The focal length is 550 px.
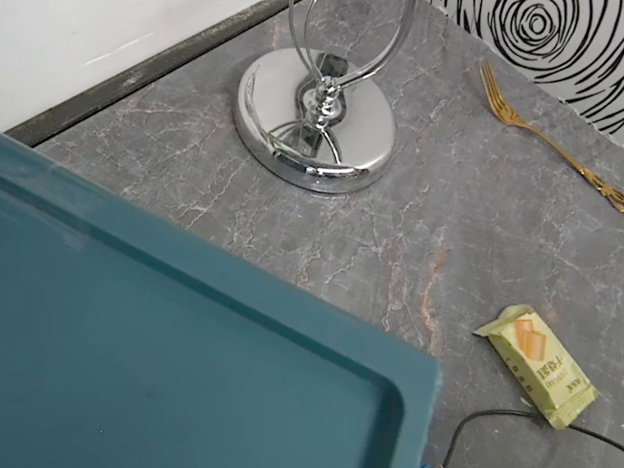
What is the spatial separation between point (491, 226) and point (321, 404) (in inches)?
16.30

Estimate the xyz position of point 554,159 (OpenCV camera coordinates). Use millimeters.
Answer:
(241, -66, 577)

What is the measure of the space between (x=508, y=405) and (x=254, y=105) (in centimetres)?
29.7

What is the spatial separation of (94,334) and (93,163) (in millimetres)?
321

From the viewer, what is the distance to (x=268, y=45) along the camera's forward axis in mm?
541

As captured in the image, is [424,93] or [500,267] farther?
[424,93]

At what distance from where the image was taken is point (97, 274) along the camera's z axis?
0.398 ft

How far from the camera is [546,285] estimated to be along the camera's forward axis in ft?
1.573

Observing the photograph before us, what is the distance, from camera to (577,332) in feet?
1.512

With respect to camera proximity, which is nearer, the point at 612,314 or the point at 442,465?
the point at 442,465

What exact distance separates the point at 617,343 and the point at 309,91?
12.80 inches

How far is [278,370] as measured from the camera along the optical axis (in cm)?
11.9

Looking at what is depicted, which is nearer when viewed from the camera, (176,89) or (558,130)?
(176,89)

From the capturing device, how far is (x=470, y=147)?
0.550 m

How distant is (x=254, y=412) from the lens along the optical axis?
0.113m

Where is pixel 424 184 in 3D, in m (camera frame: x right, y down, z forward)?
(0.098, -0.038, 0.502)

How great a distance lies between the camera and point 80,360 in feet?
0.361

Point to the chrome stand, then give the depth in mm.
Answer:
(313, 126), 472 mm
